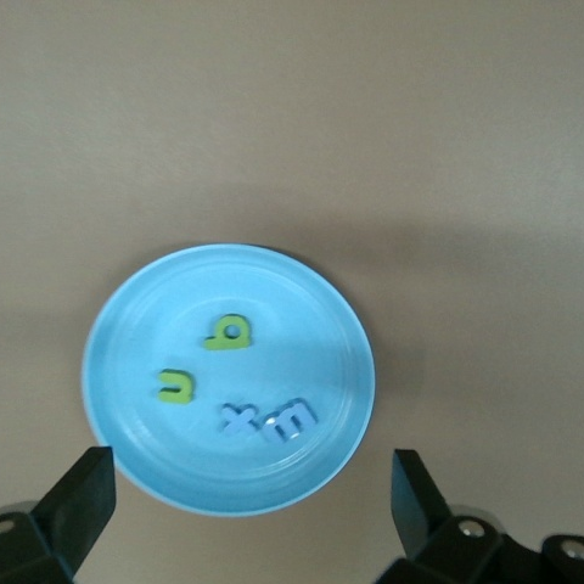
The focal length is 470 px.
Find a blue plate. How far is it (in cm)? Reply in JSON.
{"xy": [228, 359], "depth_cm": 34.2}
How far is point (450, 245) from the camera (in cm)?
33.2
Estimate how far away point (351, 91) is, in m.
0.31
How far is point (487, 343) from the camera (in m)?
0.35
